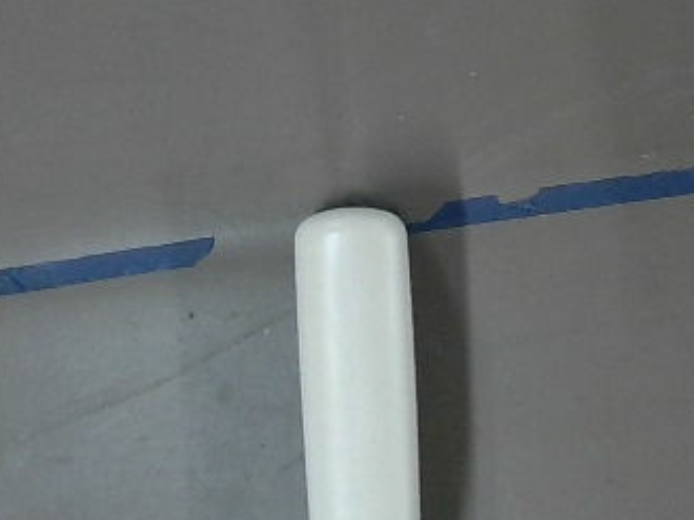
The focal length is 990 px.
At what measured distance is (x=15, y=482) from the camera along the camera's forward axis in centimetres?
40.5

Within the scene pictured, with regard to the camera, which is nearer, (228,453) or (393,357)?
(393,357)

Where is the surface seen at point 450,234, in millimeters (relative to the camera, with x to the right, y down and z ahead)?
(40, -10, 379)

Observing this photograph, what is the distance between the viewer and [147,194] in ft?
1.29

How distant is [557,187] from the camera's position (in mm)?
373

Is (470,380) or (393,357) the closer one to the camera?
(393,357)

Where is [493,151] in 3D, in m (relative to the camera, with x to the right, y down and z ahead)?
(0.056, -0.041, 0.376)

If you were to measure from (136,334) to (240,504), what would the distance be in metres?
0.08

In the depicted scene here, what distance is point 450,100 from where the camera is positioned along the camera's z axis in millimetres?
377

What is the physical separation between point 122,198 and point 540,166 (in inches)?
6.42

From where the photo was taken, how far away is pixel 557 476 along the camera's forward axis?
1.242 ft

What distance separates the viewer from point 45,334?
0.40 metres

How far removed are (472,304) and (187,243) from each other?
0.11 meters

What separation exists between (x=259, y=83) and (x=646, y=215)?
0.513 feet

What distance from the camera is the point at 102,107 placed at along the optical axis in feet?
1.29

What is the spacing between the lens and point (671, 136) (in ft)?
1.21

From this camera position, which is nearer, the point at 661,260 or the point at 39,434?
the point at 661,260

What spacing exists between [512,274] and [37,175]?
0.624ft

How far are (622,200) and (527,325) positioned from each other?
60 millimetres

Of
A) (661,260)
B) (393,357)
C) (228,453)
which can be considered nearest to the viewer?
(393,357)

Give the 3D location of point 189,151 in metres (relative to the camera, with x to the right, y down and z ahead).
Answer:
(-0.061, -0.042, 0.391)

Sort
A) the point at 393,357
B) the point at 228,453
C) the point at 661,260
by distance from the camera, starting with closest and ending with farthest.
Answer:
the point at 393,357 → the point at 661,260 → the point at 228,453

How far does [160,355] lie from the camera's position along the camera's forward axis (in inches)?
15.58
